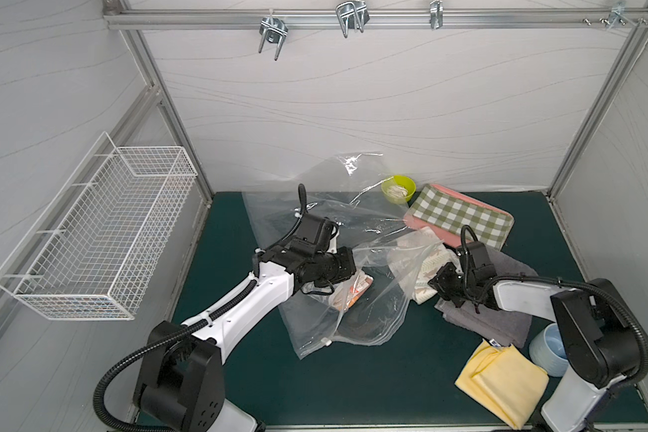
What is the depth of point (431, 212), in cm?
118.3
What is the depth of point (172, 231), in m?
0.727
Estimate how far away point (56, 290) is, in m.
0.621
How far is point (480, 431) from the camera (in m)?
0.792
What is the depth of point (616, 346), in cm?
49.3
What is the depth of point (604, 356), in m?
0.485
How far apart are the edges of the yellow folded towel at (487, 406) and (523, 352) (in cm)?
16.0
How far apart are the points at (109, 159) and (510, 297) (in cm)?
84.7
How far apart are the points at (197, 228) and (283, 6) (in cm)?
73.6
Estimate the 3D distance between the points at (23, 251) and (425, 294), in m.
0.801
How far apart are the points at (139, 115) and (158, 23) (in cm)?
20.8
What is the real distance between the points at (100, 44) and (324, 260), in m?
0.667
